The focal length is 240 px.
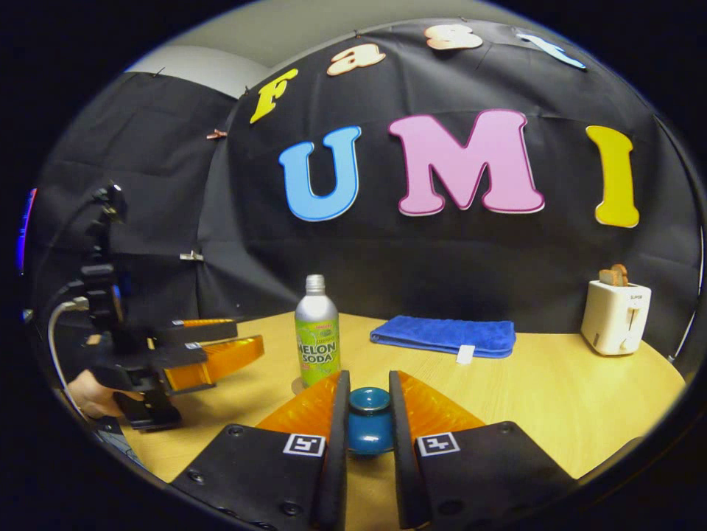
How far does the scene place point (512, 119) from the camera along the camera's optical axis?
37.6 centimetres

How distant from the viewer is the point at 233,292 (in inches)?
38.71

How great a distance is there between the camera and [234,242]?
1.03 m

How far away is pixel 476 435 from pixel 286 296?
97.0 cm

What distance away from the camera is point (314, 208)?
2.591 feet

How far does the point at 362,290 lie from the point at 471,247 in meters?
0.38

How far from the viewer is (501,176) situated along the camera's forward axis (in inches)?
17.55

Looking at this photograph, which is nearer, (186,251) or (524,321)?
(524,321)

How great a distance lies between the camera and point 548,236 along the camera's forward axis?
1.363 ft

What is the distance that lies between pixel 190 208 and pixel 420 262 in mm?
1127

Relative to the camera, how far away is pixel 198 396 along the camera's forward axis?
0.27 meters

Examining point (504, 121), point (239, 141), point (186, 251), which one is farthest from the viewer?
point (239, 141)

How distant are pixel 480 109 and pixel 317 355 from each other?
0.72 metres

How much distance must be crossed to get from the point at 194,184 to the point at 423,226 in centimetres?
118.2

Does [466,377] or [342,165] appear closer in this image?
[466,377]

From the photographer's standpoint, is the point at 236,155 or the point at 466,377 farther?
the point at 236,155

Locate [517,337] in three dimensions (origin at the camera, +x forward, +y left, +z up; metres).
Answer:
(0.479, -0.421, -0.210)

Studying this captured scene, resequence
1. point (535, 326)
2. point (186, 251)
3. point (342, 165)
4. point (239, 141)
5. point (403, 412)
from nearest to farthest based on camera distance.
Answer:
point (403, 412), point (535, 326), point (342, 165), point (186, 251), point (239, 141)

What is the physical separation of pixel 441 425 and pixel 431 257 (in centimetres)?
57.9

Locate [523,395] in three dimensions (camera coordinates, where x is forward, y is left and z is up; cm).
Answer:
(24.1, -25.9, -22.8)

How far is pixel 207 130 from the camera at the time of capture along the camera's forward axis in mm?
1035

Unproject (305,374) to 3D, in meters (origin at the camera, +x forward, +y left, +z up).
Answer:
(0.314, 0.074, -0.182)

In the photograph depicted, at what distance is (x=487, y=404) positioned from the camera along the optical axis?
24.7 centimetres
